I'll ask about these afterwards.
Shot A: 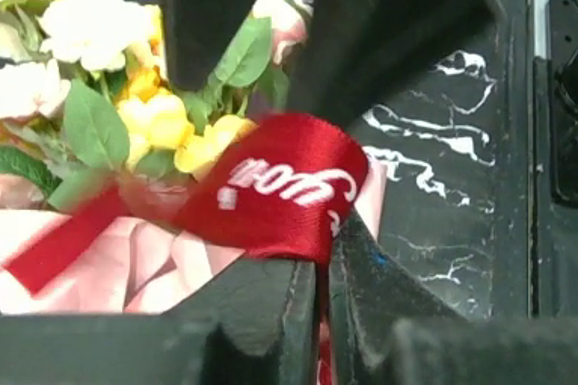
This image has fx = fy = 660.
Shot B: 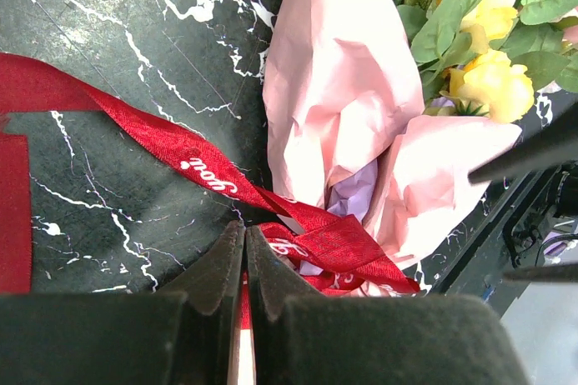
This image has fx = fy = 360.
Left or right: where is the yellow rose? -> right
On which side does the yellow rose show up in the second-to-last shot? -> left
